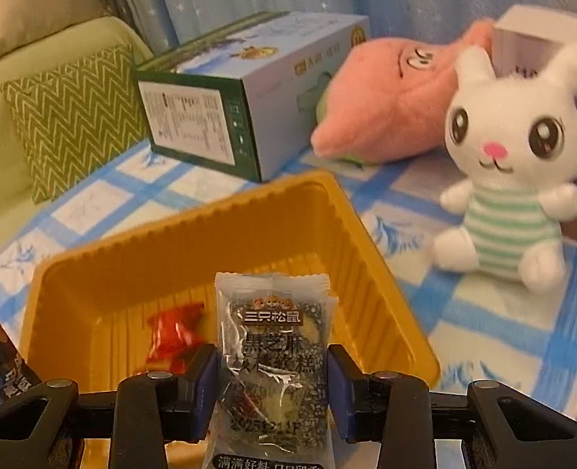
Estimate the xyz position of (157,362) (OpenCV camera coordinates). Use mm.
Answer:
(-95, 94, 317)

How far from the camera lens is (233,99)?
461 millimetres

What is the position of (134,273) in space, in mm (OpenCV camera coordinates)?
(-134, 34, 384)

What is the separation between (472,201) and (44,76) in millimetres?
1219

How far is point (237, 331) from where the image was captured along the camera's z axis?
0.140 metres

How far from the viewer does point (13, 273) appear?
46.6cm

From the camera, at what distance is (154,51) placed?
1.379 metres

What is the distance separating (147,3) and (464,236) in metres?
1.286

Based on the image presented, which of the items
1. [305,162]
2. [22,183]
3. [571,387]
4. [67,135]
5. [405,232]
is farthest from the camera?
[22,183]

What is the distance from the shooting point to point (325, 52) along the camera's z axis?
1.758 feet

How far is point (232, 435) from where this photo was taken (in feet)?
0.405

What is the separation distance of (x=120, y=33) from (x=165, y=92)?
976 millimetres

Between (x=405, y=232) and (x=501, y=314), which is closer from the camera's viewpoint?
(x=501, y=314)

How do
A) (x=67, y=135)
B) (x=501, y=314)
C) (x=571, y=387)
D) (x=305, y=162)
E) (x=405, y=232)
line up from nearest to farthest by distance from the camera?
(x=571, y=387) → (x=501, y=314) → (x=405, y=232) → (x=305, y=162) → (x=67, y=135)

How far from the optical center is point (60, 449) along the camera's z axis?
0.067 metres

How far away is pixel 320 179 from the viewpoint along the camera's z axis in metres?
0.374

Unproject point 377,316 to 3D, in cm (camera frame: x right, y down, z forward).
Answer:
(5.7, 5.3, 28.9)

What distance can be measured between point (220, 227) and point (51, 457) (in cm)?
32.2

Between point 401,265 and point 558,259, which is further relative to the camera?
point 401,265

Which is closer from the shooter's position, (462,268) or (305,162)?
(462,268)

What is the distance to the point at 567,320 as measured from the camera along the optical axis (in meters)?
0.309

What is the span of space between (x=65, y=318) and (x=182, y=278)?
0.110 metres

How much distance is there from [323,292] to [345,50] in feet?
1.637
